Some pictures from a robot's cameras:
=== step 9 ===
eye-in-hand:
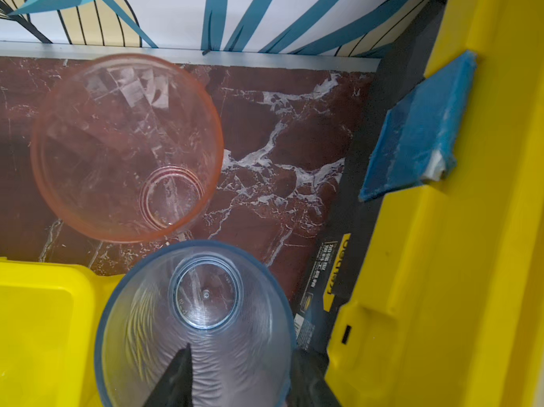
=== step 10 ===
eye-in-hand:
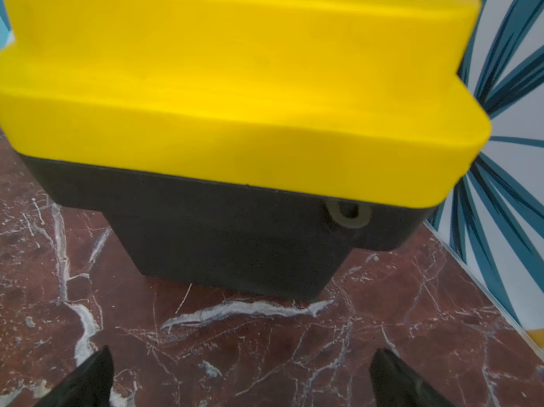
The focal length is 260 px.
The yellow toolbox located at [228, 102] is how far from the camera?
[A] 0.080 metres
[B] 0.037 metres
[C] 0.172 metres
A

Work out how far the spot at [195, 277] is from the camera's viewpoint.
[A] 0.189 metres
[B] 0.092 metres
A

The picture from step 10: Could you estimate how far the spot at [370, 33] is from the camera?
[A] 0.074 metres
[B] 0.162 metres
A

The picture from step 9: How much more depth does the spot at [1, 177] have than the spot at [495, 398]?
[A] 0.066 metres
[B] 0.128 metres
B

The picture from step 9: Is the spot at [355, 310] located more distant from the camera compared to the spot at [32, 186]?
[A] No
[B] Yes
A

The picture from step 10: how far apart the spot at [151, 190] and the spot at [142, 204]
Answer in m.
0.010 metres.

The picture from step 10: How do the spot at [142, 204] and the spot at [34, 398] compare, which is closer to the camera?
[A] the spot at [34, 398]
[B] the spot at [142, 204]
B

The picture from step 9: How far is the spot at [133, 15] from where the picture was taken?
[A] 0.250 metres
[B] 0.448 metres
A

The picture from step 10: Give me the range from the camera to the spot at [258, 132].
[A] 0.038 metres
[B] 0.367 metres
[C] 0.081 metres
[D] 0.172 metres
C

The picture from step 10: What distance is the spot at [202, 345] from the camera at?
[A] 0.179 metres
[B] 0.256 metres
A

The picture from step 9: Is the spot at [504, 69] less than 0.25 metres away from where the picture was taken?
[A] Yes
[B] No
A

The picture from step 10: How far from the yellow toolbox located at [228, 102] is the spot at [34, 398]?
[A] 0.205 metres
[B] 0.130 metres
A

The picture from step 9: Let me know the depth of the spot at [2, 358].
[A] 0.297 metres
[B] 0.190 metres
B

